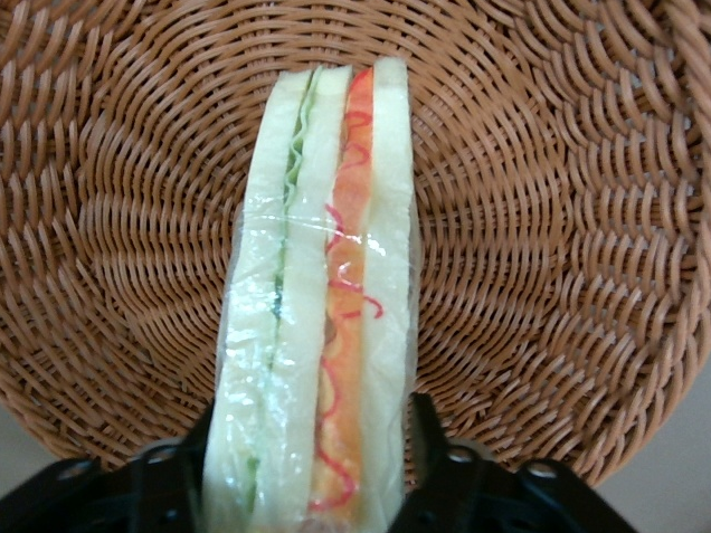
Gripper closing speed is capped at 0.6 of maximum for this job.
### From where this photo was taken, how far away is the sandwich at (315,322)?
11.2 cm

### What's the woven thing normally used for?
It's a basket, normally used for holding or carrying things.

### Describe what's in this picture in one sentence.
A black two-fingered gripper is at a clear-wrapped sandwich, with a round brown woven basket behind it.

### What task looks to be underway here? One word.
Grasping

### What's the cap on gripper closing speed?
It's capped at 0.6 of maximum.

